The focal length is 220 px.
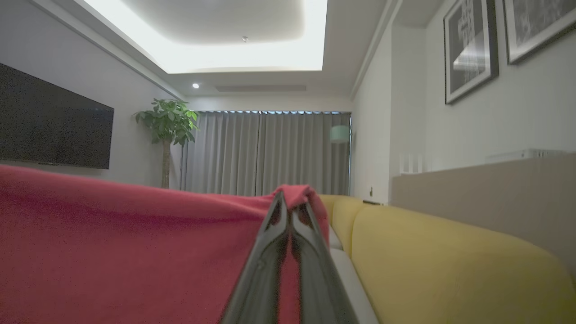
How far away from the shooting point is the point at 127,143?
2752 mm

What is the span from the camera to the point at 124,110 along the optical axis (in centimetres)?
269.6

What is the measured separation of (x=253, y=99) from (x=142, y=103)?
1.654 m

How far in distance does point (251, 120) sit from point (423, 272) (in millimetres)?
3651

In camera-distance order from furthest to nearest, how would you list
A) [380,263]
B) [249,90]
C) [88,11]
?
1. [249,90]
2. [88,11]
3. [380,263]

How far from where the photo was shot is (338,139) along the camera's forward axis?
10.385 ft

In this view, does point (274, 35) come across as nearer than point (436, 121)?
No

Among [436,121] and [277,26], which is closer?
[436,121]

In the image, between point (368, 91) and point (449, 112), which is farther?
point (368, 91)

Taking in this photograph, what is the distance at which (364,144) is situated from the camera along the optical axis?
2.657m

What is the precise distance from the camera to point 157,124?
2.987m

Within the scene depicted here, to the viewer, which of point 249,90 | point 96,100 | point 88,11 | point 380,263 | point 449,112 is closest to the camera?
point 380,263

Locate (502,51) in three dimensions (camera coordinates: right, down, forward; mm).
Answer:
(998, -597, 975)

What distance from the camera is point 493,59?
1.001 metres

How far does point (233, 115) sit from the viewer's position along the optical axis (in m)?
3.875

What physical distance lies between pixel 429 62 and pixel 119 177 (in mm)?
3387

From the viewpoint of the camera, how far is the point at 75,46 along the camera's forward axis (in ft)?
6.913

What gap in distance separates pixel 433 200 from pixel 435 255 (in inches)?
25.37

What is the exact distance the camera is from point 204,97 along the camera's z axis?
12.788ft

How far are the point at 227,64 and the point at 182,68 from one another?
662 mm

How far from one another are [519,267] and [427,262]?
0.585 feet

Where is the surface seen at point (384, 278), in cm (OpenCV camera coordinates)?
(36.1, 37.1, 82.6)

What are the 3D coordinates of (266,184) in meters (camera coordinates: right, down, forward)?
(-0.368, 0.074, 3.766)
